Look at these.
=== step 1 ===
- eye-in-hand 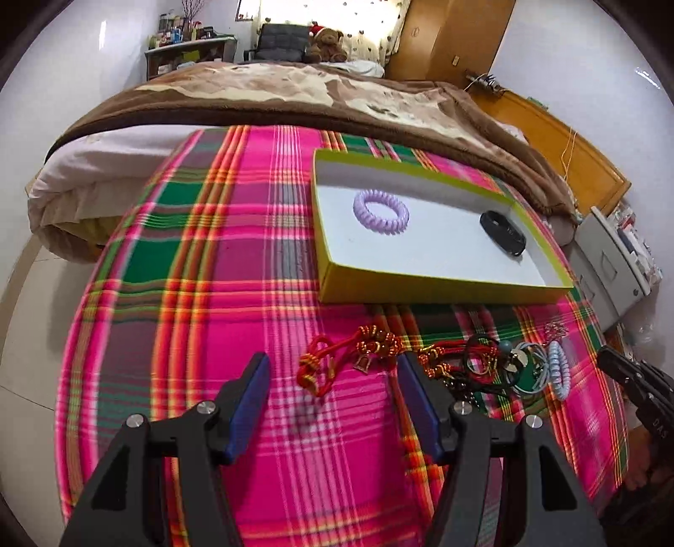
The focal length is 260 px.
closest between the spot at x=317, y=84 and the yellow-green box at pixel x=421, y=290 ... The yellow-green box at pixel x=421, y=290
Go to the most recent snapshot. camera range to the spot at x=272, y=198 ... 20.8 centimetres
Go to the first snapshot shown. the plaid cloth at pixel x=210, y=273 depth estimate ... 15.0 centimetres
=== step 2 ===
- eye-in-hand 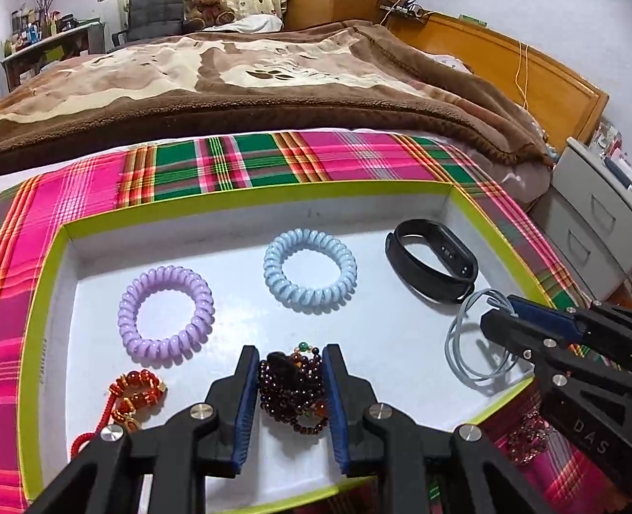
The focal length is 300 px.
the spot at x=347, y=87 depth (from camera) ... 63.1 centimetres
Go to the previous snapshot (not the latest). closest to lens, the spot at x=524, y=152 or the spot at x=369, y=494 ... The spot at x=369, y=494
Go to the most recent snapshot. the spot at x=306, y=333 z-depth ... 14.5 centimetres
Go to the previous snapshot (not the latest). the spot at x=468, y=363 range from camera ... 15.2 centimetres
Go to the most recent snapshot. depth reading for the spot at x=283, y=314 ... 15.0 centimetres
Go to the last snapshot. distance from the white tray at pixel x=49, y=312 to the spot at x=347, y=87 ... 71.3 centimetres
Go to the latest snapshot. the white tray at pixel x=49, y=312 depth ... 10.2 centimetres
